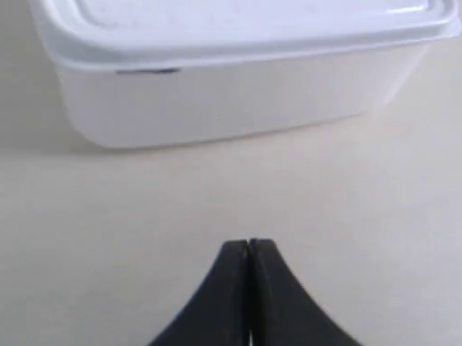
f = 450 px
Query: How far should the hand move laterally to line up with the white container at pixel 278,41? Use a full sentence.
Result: Centering the tool tip on the white container at pixel 278,41 calls for a sideways translation of 11 mm to the right.
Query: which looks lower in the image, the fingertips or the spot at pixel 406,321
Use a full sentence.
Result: The spot at pixel 406,321 is lower in the image.
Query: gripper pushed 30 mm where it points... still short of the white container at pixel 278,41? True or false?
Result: true
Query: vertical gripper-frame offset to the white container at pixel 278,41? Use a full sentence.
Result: Viewed through the wrist-mounted camera, the white container at pixel 278,41 is displaced vertically from the gripper's boresight by 53 mm up.
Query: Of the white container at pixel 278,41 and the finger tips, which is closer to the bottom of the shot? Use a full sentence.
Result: The finger tips are closer to the bottom edge than the white container at pixel 278,41.
